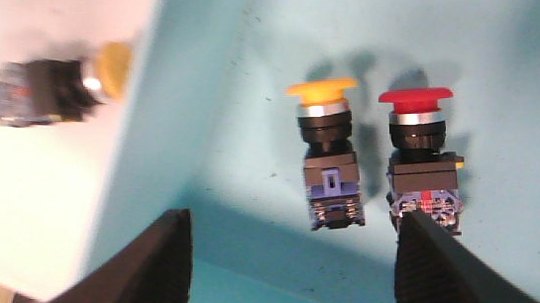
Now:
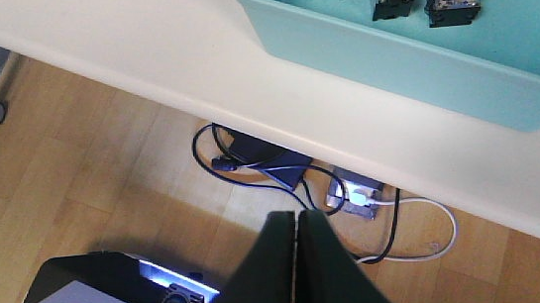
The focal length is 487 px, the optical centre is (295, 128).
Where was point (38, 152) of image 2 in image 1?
hidden
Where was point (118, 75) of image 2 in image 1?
out of view
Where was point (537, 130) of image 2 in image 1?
out of view
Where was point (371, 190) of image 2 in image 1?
hidden
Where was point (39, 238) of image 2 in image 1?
hidden
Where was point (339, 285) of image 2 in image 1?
on the gripper
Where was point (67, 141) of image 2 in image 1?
hidden
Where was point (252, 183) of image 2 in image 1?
hidden
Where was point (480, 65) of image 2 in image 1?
out of view
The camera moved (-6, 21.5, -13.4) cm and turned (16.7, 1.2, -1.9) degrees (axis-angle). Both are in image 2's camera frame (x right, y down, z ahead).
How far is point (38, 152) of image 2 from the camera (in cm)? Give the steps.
In image 1: hidden, so can't triangulate
Estimated depth: about 114.6 cm
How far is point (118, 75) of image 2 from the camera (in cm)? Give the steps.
In image 1: out of view, so can't triangulate
Estimated depth: about 40.1 cm
